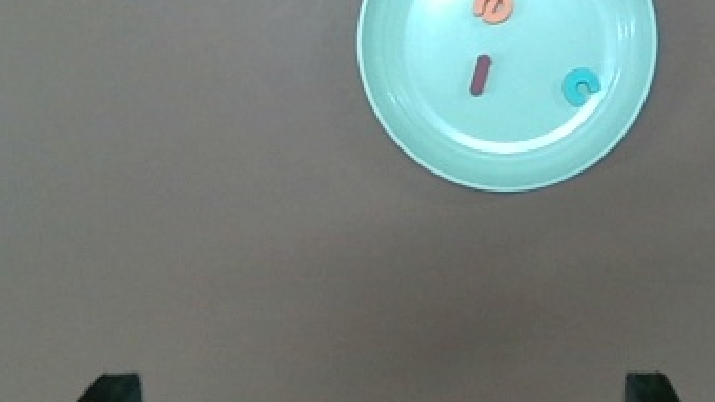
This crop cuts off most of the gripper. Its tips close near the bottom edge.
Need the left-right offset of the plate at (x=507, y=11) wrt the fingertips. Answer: For the plate at (x=507, y=11): 0.057m right.
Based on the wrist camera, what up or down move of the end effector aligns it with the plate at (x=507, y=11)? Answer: Just 0.076m up.
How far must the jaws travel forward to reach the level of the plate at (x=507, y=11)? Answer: About 0.396m.
